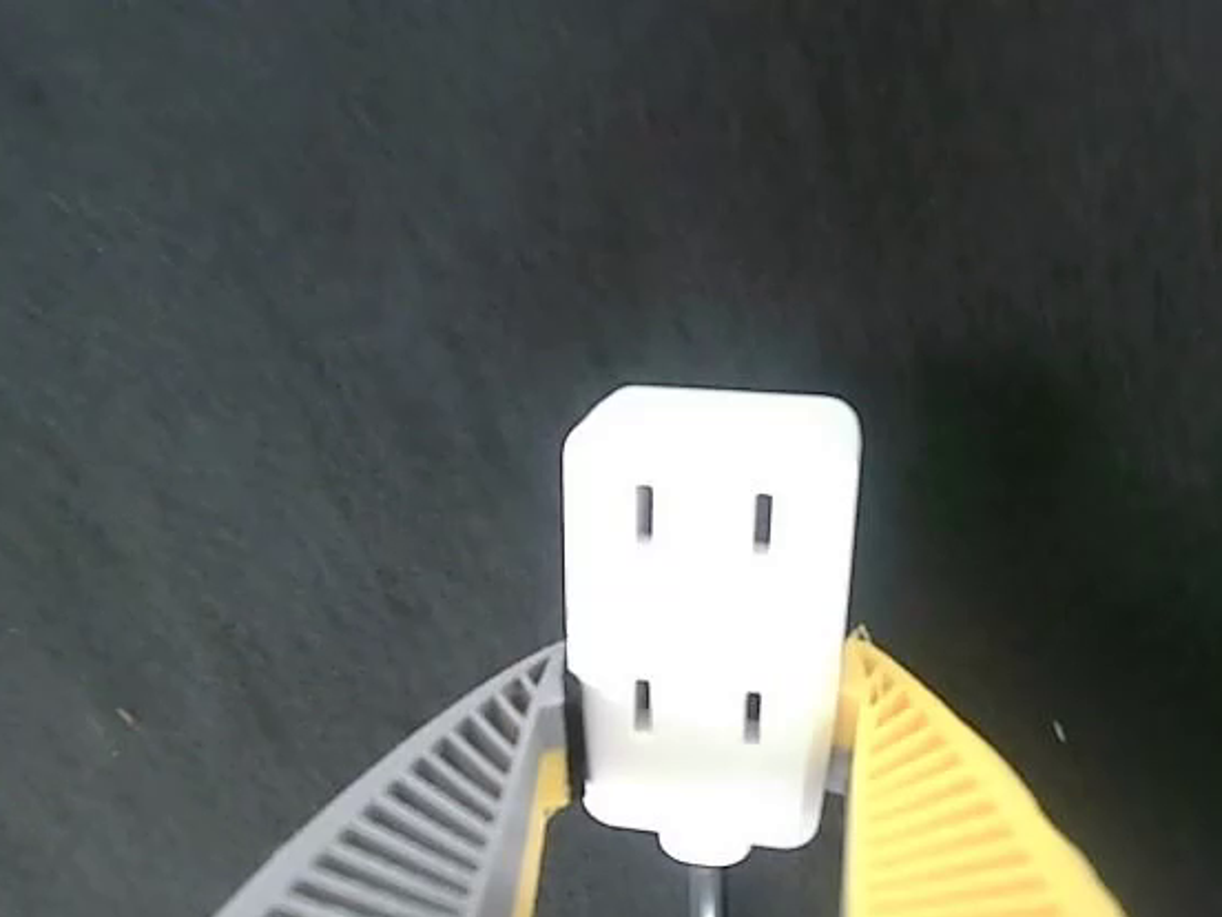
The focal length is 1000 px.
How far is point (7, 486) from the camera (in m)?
0.187
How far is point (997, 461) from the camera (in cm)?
15.5
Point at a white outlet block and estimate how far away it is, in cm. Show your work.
Location: (709, 630)
Opposite edges: (563, 717), (835, 733)
Size in pixels = √((835 − 563)² + (733 − 717)²) = 272 px
Physical size ≈ 3.2 cm
Distance from the camera = focal length × physical size ÷ size in pixels = 1000 × 3.2 ÷ 272 = 11.8 cm
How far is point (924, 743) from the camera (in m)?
0.106
